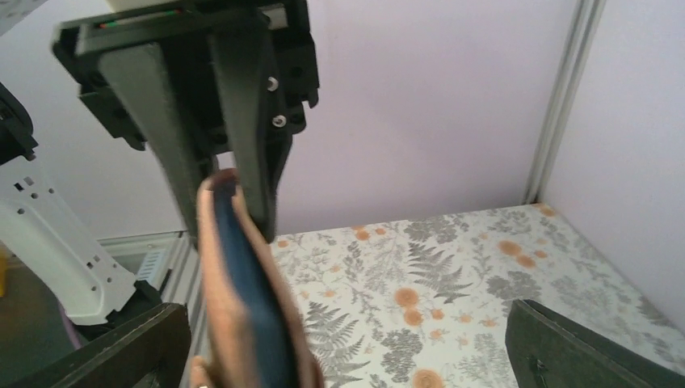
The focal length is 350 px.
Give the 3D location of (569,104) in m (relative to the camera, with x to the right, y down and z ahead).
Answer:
(0.436, -0.179, 0.666)

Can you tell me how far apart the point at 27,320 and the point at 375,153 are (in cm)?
68.1

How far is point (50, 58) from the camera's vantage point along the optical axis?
1.781 ft

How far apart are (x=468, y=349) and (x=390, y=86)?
1.483 ft

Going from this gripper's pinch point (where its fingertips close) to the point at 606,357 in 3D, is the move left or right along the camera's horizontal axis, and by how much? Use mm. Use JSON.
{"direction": "right", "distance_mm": 44}

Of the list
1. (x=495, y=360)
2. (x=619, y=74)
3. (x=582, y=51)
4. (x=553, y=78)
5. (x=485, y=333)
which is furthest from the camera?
(x=553, y=78)

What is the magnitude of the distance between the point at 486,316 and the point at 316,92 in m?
0.50

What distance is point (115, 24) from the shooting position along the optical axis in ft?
0.42

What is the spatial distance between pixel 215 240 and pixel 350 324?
49.8 centimetres

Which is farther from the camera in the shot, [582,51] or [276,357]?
[582,51]

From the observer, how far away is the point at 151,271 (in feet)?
2.18

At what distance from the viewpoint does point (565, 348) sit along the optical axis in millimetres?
67

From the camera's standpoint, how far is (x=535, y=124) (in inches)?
27.89

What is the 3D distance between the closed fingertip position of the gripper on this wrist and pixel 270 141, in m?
0.09

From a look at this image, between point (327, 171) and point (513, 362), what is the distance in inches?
25.02

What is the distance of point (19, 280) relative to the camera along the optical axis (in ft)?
2.17

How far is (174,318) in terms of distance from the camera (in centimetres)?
8.2

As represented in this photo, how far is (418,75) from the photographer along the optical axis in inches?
24.51

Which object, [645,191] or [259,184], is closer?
[259,184]

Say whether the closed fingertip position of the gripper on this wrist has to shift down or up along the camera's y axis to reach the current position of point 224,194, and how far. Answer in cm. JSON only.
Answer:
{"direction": "up", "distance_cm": 3.5}

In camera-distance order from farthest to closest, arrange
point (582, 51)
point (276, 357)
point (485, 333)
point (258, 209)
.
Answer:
1. point (582, 51)
2. point (485, 333)
3. point (258, 209)
4. point (276, 357)

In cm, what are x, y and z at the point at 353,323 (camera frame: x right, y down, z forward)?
(1.5, 20.1, 54.9)

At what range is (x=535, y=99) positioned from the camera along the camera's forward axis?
2.218ft

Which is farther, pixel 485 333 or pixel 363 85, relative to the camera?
pixel 363 85

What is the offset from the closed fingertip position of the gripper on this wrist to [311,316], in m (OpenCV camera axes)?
(-0.055, 0.161, 0.470)

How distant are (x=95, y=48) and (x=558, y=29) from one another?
71.6cm

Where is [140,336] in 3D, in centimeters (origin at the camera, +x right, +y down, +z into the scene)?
(-4.2, 2.9, 7.1)
